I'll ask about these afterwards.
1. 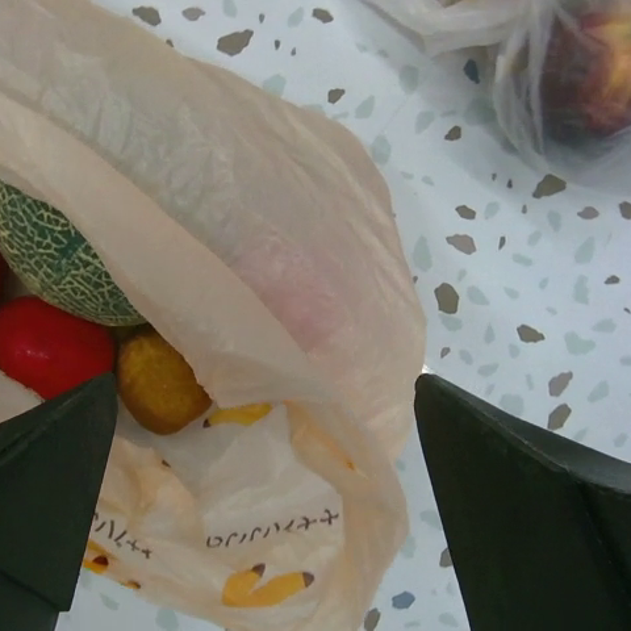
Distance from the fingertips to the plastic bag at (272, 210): 3.3 inches.
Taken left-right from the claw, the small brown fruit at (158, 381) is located 2.4 inches to the left.
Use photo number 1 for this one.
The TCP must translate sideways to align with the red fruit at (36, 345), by 4.7 inches to the left.
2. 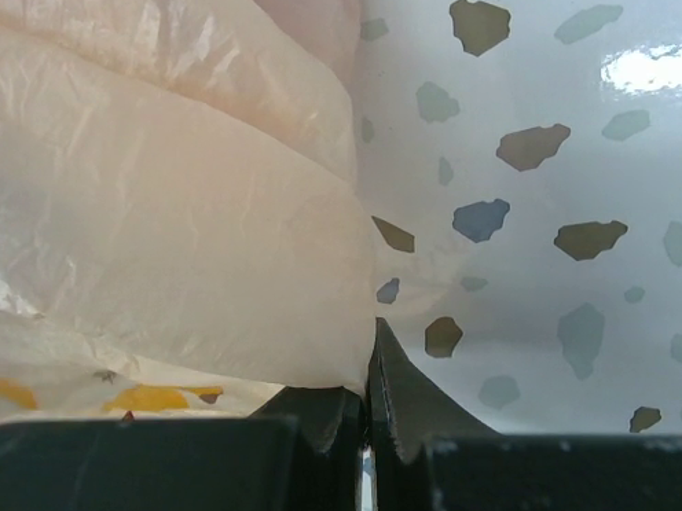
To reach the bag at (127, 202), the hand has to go left.
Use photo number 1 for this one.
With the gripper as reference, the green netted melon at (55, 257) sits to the left.
